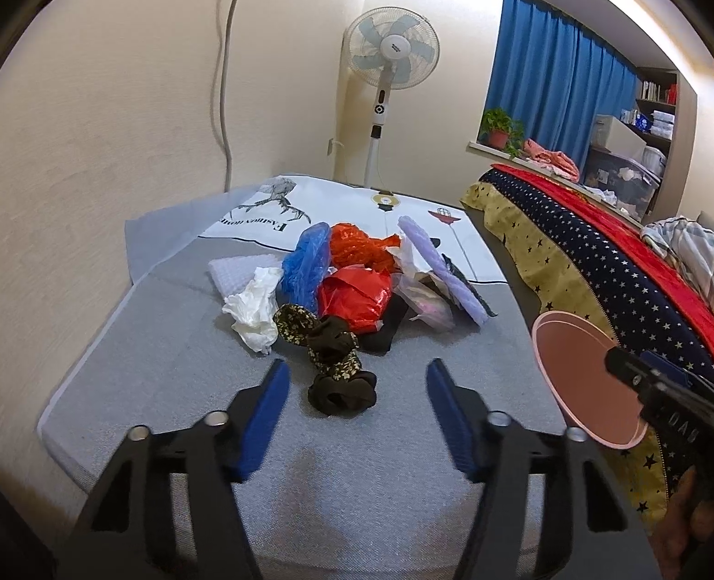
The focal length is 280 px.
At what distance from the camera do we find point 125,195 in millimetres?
212

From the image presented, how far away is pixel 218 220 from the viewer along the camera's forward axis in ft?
1.421

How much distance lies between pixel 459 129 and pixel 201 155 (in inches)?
59.55

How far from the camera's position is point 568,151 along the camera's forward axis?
1.768 meters

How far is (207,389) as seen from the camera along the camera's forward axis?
191mm

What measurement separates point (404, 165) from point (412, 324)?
1.469m

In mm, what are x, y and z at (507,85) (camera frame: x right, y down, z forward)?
(1200, -1644, 1588)

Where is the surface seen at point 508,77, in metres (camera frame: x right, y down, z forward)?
(1.208, -1.707, 1.546)

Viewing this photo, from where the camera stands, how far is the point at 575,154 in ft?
5.734

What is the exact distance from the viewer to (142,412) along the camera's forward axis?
0.156 m

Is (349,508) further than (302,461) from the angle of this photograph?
No

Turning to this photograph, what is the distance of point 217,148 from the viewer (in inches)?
14.64

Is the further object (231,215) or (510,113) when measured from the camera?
(510,113)

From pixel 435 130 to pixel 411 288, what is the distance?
1486 millimetres

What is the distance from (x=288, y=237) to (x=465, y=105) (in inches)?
58.77

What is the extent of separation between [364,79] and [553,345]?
4.352 feet

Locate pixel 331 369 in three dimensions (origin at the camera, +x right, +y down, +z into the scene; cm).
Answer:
(-1.9, 5.8, 20.2)

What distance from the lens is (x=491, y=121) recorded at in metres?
1.448

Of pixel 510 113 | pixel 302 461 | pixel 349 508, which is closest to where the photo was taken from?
pixel 349 508

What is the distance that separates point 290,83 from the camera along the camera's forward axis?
0.563 m

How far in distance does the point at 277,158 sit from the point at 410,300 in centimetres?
56.9

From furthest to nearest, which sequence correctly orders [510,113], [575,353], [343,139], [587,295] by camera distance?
[510,113]
[343,139]
[587,295]
[575,353]

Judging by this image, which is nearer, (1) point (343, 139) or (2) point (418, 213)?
(2) point (418, 213)
